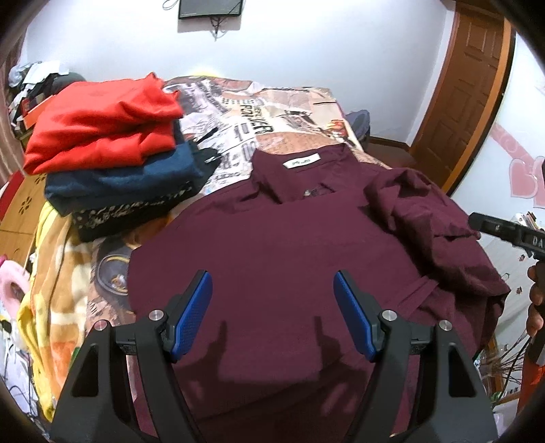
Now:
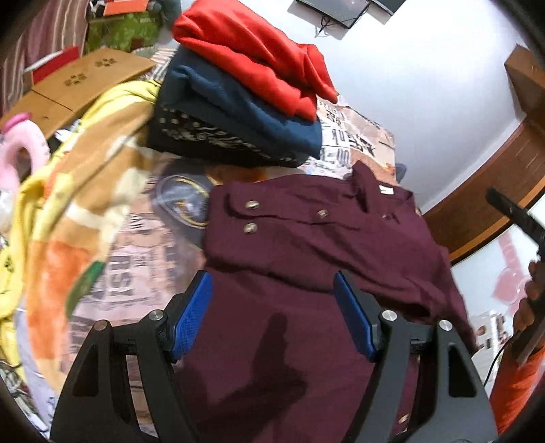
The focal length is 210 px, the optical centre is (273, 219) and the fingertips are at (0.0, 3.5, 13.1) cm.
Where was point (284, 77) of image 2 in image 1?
[120, 133]
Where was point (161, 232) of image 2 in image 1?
[107, 309]
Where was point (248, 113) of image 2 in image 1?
[106, 187]
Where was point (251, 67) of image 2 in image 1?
[84, 153]
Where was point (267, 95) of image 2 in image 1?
[110, 163]
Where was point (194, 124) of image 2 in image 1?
[92, 212]
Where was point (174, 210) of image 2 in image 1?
[112, 287]
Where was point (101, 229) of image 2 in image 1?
[76, 322]
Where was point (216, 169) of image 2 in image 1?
[132, 235]
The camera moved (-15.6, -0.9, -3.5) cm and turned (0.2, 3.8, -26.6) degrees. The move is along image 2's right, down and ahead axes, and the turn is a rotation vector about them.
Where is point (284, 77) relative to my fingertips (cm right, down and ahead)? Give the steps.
Same point in image 1: (120, 133)
Lens distortion: too large to triangulate
Depth ≈ 22.3 cm
Right of the camera ≈ 1.4 cm
Down from the camera ≈ -18.1 cm
From the fingertips = (right, down, depth) - fingertips = (1.4, -18.1, 22.3) - (0.0, 3.5, 13.1) = (1.4, -21.6, 9.2) cm
Between the fingers? no
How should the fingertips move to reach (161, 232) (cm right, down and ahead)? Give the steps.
Same point in image 1: (107, 309)
Lens distortion: too large to triangulate
Depth ≈ 23.4 cm
Right of the camera ≈ -14.0 cm
Down from the camera ≈ 1.6 cm
From the fingertips = (right, down, depth) - fingertips = (-14.0, 1.6, 23.4) - (0.0, 3.5, 13.1) = (-14.0, -1.9, 10.3) cm
Between the fingers? no
